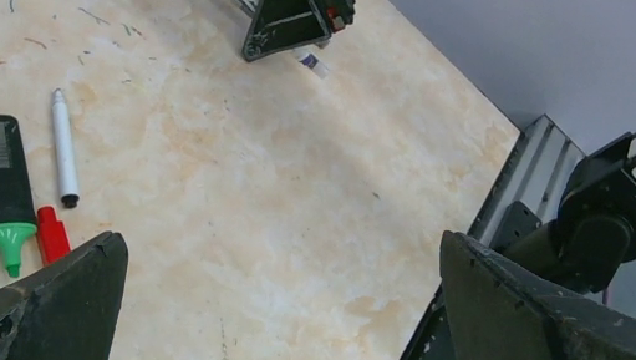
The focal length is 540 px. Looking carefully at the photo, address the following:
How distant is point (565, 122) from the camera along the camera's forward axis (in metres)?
0.71

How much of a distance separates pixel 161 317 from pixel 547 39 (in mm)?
580

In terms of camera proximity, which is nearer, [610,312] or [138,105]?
[610,312]

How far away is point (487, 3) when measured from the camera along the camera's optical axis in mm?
684

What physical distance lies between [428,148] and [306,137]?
0.484ft

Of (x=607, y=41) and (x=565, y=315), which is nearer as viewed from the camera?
(x=565, y=315)

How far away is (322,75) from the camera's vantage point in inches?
19.71

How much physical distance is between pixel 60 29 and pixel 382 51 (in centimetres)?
33.7

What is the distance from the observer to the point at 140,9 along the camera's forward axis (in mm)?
418

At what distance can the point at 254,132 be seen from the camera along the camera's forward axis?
41.4 cm

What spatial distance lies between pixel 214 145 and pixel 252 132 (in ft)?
0.13

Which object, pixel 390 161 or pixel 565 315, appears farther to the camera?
pixel 390 161

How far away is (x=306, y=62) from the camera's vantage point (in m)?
0.50

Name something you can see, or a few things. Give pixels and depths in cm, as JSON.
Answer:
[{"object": "black marker", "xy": [1, 182], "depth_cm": 27.1}, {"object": "thin white pen", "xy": [64, 141], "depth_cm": 31.1}, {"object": "red cap", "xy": [51, 236], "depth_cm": 27.5}]

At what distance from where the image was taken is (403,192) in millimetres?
477

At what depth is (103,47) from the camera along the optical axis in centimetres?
37.7

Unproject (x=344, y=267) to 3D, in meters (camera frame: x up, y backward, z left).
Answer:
(-0.063, -0.392, -0.018)

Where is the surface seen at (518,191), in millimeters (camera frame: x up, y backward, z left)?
(-12, -579, -209)
